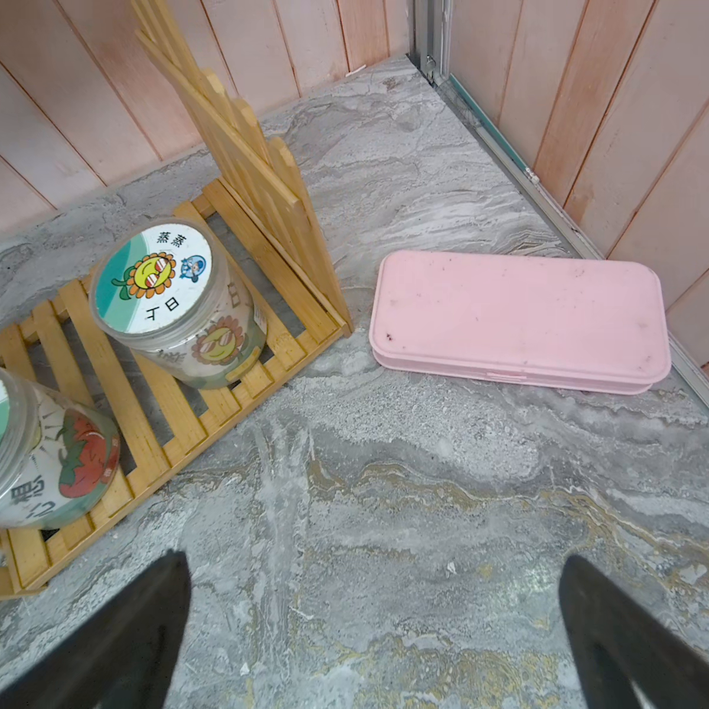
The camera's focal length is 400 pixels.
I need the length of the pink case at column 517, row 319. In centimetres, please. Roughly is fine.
21 cm
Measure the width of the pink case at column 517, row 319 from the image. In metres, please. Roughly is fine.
0.09 m
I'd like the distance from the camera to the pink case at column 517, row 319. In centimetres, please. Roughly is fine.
29 cm
